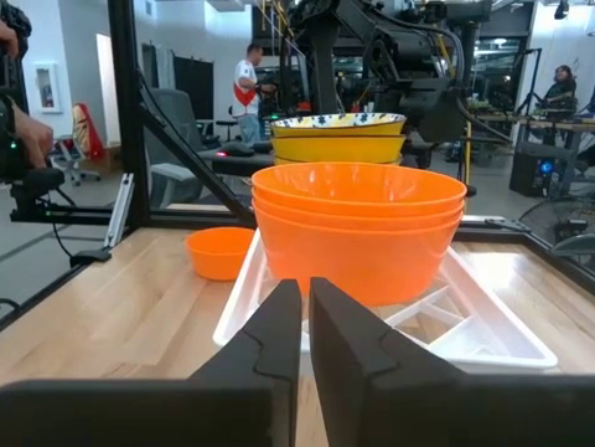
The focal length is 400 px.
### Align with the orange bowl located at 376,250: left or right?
Right

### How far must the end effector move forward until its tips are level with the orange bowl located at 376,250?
About 50 mm

